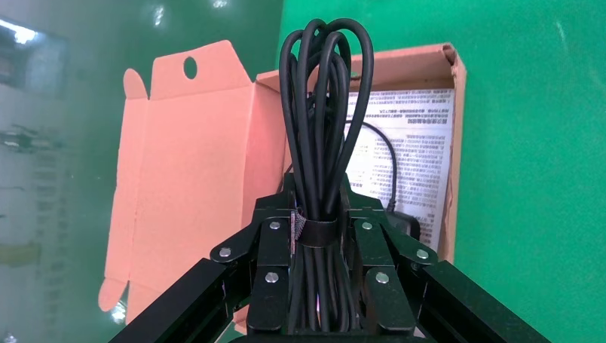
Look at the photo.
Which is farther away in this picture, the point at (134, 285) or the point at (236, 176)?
The point at (134, 285) sits farther back.
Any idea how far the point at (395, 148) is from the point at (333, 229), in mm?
roughly 143 mm
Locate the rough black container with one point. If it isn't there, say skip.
skip
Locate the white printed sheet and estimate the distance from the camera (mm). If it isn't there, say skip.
(423, 130), 254 mm
